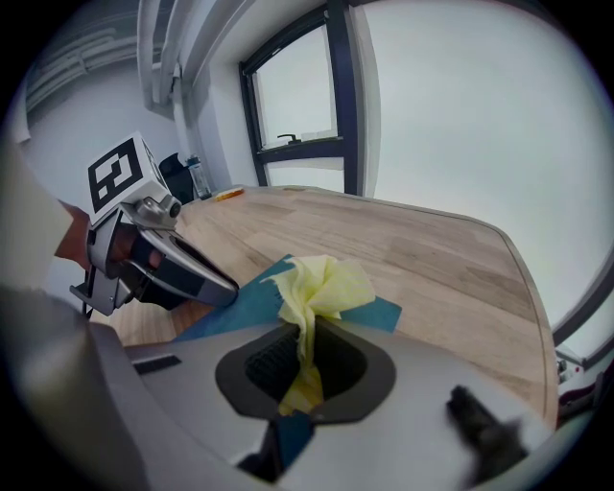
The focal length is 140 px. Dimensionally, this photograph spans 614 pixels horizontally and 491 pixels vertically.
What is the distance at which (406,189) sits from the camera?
0.622 m

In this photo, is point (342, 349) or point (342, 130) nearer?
point (342, 349)

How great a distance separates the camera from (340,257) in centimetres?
19.2

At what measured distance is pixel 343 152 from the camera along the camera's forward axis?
2.101 ft

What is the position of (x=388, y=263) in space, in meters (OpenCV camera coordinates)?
(0.101, 0.023, 0.173)

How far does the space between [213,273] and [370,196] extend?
848mm

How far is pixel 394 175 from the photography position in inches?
24.66

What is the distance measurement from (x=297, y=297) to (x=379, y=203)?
33.7 centimetres

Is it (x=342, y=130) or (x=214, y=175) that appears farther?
(x=214, y=175)

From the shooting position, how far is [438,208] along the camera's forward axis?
21.57 inches

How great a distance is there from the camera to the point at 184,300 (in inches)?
5.70

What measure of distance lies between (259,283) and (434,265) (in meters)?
0.222

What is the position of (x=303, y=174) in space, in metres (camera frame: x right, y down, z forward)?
(-0.043, -0.502, 0.958)

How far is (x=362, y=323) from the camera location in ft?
0.374

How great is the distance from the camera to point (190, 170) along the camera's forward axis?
0.607 meters

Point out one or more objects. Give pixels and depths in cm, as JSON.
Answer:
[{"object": "cloth", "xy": [324, 285], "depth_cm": 10.6}]

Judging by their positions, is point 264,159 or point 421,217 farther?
point 264,159

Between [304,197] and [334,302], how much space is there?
1.299ft
